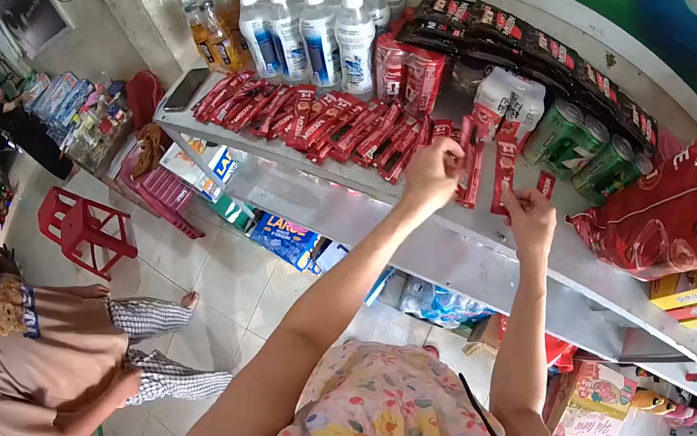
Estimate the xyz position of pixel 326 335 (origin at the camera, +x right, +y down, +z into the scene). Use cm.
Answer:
(-2.7, 13.9, 33.6)

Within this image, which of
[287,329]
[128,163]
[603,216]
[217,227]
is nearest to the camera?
[287,329]

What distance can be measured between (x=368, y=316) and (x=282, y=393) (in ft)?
3.65

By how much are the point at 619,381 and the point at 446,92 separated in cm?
150.9

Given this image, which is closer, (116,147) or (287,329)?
(287,329)

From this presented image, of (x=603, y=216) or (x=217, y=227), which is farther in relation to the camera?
(x=217, y=227)

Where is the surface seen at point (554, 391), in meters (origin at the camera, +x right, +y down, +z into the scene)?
(0.975, 0.785, 0.983)

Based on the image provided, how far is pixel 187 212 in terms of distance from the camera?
1.53 metres

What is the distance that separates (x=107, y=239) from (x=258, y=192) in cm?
145.9

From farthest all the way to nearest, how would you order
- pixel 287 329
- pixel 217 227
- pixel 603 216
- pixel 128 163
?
pixel 217 227 > pixel 128 163 > pixel 603 216 > pixel 287 329

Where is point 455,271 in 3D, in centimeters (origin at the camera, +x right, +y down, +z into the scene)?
(31.9, 15.5, 84.2)

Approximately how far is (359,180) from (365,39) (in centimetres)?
23.6

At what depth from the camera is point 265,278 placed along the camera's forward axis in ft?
4.74

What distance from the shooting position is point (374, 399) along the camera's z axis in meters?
0.22

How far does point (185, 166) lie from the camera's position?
0.90m

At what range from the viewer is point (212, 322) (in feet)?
4.75

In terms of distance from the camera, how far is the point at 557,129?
1.237ft

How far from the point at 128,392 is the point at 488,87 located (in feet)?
3.60

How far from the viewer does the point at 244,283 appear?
148.6cm

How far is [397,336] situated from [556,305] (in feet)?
2.40

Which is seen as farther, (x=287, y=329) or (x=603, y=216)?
(x=603, y=216)

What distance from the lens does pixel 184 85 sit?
64.7 centimetres

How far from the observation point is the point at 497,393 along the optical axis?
0.31 metres
